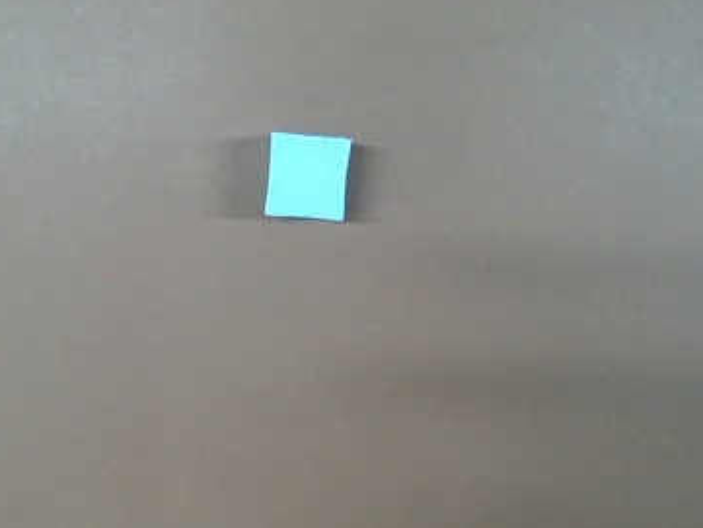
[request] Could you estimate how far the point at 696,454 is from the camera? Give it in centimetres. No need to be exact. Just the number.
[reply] 68
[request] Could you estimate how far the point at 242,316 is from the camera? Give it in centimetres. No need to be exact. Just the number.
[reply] 63
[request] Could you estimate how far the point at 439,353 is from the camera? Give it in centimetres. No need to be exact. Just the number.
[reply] 65
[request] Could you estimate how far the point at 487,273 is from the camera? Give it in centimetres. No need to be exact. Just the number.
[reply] 64
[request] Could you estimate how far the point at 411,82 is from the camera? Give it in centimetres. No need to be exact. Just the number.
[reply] 62
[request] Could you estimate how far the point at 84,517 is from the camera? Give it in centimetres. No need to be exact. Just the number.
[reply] 64
